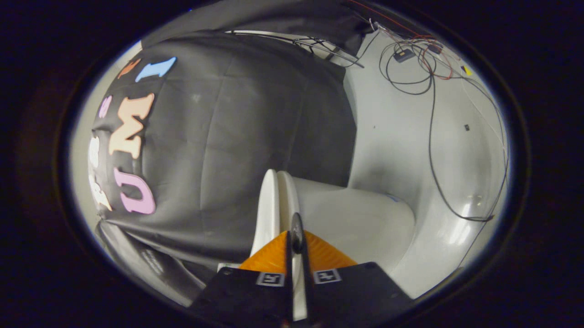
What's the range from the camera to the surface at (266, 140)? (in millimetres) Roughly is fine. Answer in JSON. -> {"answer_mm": 521}
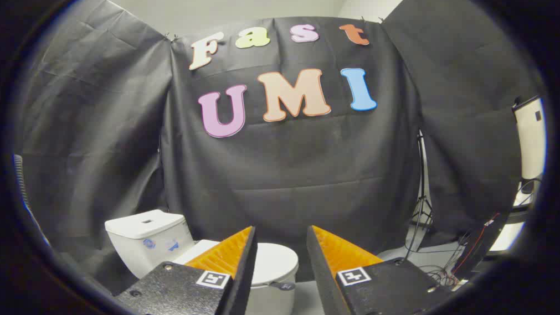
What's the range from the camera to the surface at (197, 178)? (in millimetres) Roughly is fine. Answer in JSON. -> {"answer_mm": 892}
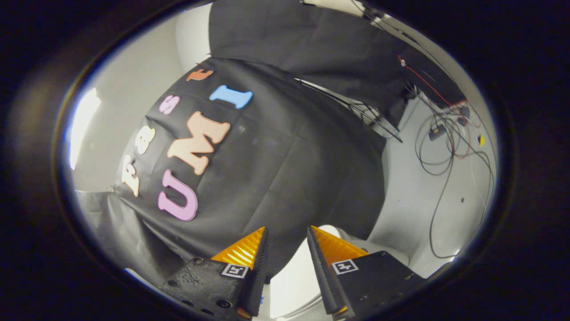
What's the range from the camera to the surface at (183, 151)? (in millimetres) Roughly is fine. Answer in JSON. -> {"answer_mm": 672}
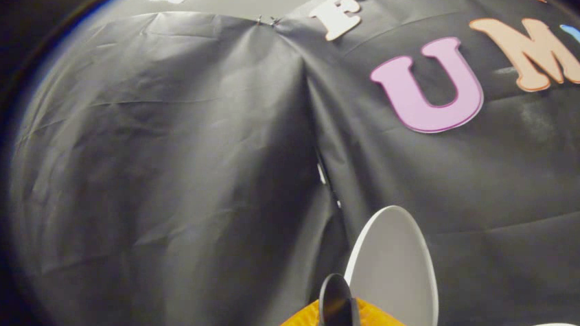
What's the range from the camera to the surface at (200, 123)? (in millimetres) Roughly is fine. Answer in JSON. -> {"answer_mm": 607}
